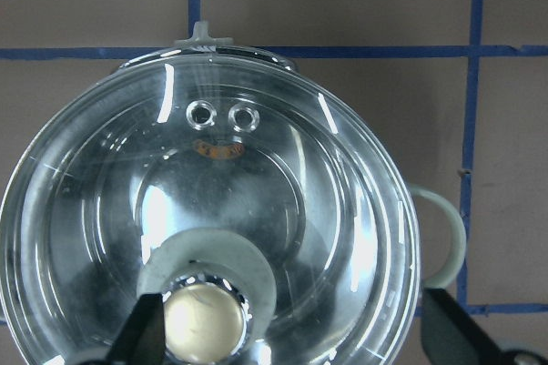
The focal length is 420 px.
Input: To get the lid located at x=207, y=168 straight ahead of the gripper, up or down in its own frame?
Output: Move the gripper up.
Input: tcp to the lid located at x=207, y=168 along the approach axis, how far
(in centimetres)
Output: Around 16.9cm to go.
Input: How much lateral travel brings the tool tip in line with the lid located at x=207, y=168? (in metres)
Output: I'd say 0.053m left.
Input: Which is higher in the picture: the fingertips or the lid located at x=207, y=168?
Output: The lid located at x=207, y=168 is higher in the picture.
